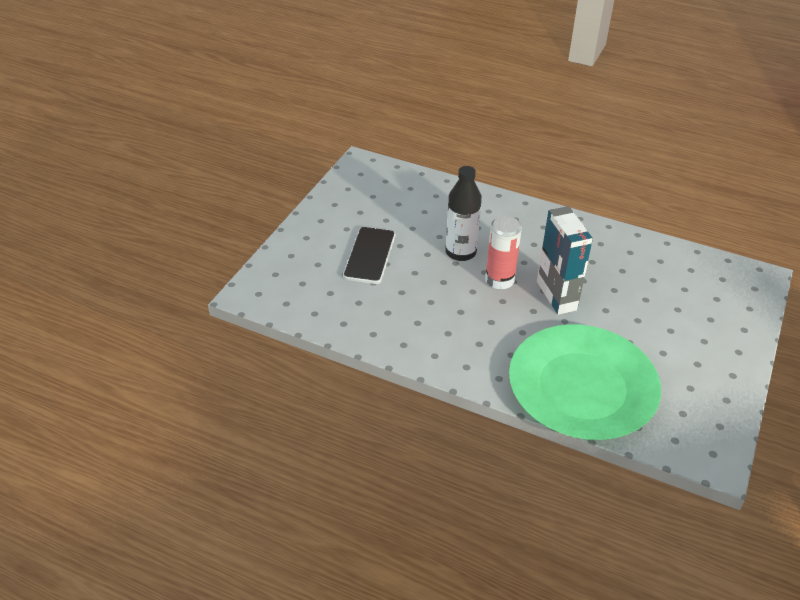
Q: From this vantage point, how far off is the plate at (585, 382)?
A: approx. 1.4 metres
Q: Tell me how far into the scene the bottle at (463, 216) sits, measured from the camera.
A: approx. 1.5 metres
Q: Can you measure the box at (564, 259) to the spot at (573, 305)?
A: approx. 0.1 metres
Q: Camera distance of the can at (503, 252)?
A: approx. 1.5 metres
Q: How far does the box at (564, 259) lie from the point of view of this shot?
A: approx. 1.4 metres
Q: Compare the depth of the spot at (786, 595) and the spot at (468, 194). Which is farther?
A: the spot at (786, 595)
